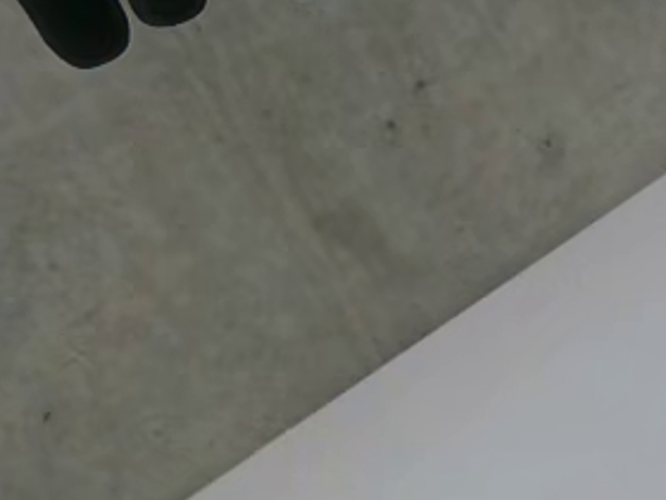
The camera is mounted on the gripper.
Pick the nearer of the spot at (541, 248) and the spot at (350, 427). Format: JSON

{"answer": "spot at (350, 427)"}

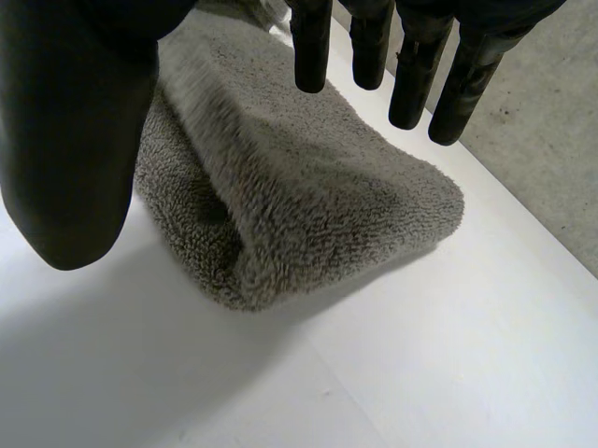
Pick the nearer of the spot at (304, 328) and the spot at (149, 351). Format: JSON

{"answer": "spot at (149, 351)"}

